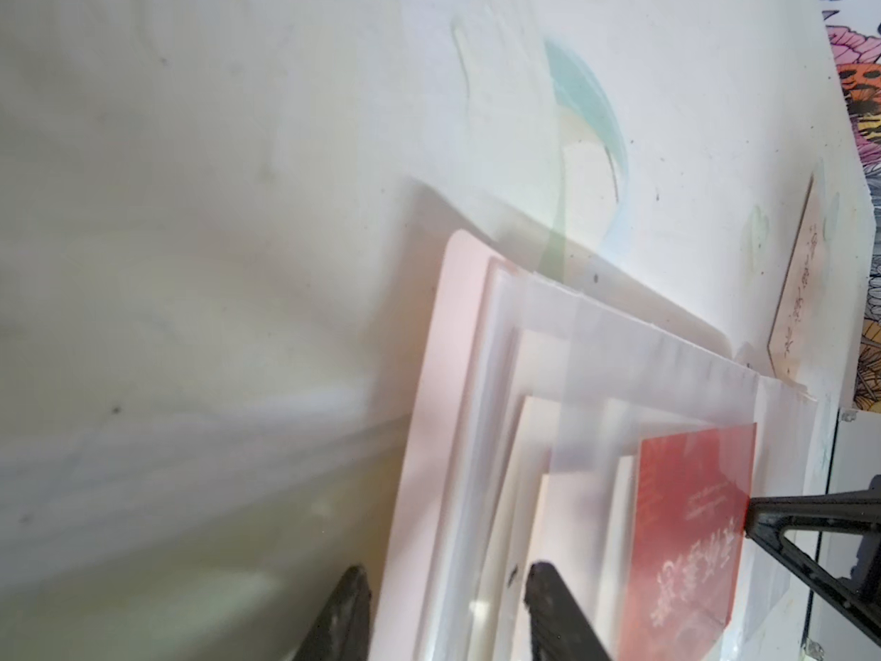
Can you confirm the jaws are lined up with the red card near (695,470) to within 4.5cm? Answer yes or no.
No

fingertips to the red card, forward component along the tool axis only, in centimeters? Leave out the unit.
8.2

